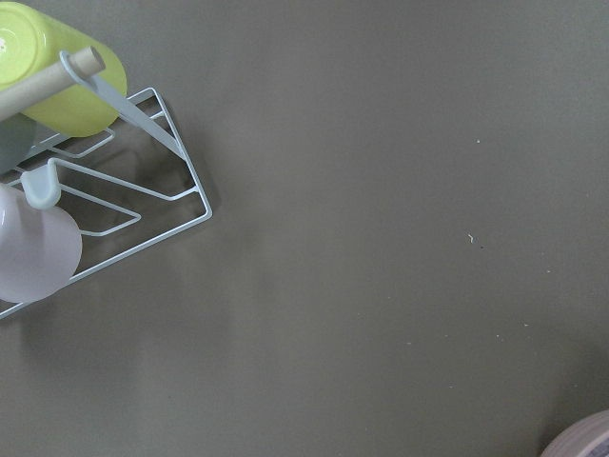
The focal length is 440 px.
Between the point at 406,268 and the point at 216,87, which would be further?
the point at 216,87

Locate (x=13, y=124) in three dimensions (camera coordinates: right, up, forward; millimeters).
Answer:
(-204, 75, 310)

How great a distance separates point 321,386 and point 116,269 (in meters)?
0.210

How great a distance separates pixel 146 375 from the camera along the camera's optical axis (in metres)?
0.391

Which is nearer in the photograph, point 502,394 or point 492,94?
point 502,394

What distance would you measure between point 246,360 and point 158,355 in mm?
79

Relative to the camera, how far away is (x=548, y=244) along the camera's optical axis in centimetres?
37.7

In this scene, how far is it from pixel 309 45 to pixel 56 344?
35.7cm

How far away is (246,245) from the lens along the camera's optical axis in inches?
15.58

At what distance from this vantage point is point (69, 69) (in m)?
0.234

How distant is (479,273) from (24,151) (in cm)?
37.7

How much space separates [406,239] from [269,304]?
13.3 cm

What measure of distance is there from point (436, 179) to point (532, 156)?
8.5 cm

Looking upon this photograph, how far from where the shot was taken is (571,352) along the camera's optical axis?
1.205ft

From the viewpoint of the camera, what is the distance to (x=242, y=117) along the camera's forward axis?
16.05 inches

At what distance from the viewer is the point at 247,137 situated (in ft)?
1.330

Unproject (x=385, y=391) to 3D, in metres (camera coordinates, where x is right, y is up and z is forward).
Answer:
(0.068, -0.136, 0.375)

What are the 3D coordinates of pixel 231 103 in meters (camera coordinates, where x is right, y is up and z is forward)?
(-0.068, 0.118, 0.410)

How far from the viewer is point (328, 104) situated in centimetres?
40.3

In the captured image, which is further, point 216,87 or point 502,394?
point 216,87

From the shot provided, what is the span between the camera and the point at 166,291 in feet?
1.302
